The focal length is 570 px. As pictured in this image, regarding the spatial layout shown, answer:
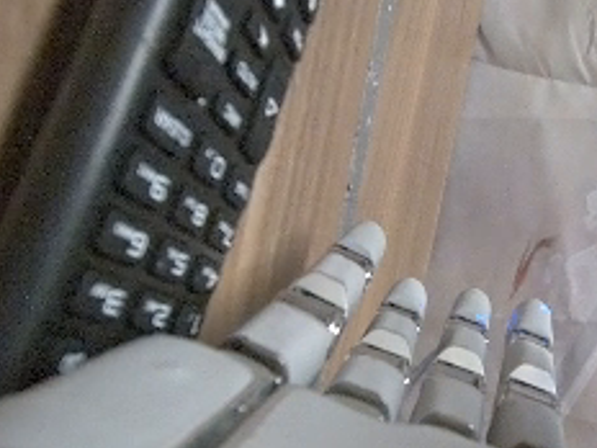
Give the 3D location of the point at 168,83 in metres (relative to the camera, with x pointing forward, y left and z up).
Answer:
(0.099, 0.017, 0.019)

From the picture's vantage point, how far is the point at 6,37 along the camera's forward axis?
0.316 feet

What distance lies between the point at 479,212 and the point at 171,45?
41.3 centimetres

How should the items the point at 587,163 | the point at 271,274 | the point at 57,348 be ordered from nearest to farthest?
the point at 57,348 → the point at 271,274 → the point at 587,163

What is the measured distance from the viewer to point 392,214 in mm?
324

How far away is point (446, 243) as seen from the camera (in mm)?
484

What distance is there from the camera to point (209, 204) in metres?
0.115

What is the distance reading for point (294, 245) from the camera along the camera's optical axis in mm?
203

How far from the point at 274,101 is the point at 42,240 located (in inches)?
2.01

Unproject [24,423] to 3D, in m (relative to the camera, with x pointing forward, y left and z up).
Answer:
(0.072, 0.028, -0.020)

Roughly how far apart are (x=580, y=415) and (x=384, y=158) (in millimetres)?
299

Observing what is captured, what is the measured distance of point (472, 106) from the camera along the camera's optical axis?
481mm

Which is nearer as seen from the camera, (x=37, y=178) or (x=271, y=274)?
(x=37, y=178)

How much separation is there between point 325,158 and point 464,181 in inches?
11.75

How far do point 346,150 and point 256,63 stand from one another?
0.118 meters

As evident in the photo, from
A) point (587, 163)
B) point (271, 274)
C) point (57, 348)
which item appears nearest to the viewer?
point (57, 348)

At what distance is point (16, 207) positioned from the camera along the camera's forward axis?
92 mm

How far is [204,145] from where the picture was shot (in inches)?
4.23

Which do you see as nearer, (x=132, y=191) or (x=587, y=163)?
(x=132, y=191)

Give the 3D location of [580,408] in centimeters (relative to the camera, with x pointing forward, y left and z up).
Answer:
(43.1, -23.4, -14.3)

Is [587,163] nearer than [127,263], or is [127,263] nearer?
[127,263]

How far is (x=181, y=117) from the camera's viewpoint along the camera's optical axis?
10.2cm
